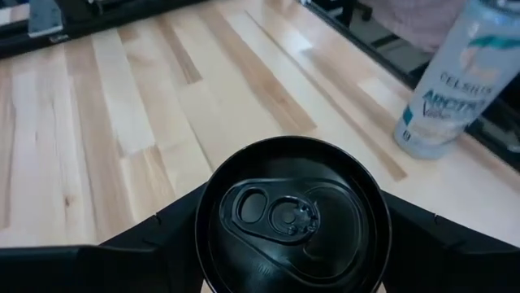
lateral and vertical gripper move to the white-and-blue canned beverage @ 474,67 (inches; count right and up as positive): 6, 2
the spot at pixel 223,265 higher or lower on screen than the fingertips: lower
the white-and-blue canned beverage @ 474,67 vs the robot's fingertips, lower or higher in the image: higher
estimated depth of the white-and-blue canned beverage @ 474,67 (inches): 8
